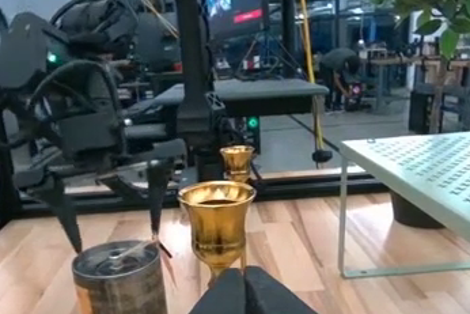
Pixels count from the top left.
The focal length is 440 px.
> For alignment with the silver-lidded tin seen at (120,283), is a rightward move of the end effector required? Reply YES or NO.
NO
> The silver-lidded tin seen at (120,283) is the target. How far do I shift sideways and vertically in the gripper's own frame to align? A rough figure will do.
left: 3 inches, down: 5 inches
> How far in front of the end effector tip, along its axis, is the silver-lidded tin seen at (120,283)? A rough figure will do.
about 8 inches
